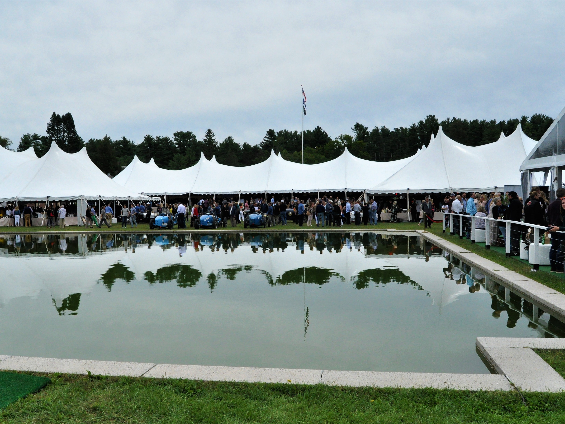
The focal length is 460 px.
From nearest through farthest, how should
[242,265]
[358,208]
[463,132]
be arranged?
[242,265]
[358,208]
[463,132]

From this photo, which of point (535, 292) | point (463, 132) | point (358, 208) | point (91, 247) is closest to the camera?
point (535, 292)

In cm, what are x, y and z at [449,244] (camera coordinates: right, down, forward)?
(512, 101, 1395)

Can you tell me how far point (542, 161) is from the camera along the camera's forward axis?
14524 mm

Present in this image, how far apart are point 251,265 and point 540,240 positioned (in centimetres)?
640

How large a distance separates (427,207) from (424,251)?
827cm

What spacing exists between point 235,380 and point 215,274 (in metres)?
6.08

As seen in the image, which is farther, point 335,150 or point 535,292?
point 335,150

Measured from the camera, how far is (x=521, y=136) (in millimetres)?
27562

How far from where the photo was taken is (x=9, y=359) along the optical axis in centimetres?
462

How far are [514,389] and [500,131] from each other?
6904 cm

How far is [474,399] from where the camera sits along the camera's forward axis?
3.45m

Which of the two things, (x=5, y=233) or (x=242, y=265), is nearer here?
(x=242, y=265)

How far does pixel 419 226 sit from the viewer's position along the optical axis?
22783 millimetres

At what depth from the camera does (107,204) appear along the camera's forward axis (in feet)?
106

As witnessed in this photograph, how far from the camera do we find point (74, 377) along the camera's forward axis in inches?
163

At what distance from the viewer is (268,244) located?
16232 mm

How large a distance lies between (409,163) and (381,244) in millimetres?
13012

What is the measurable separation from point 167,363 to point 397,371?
232 centimetres

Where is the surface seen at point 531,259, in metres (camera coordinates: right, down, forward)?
(5.00, 0.95, 9.11)

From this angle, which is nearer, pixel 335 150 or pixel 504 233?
pixel 504 233

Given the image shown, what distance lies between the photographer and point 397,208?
87.6ft

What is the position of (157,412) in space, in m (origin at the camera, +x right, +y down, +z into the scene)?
(-0.93, 1.49, 3.42)
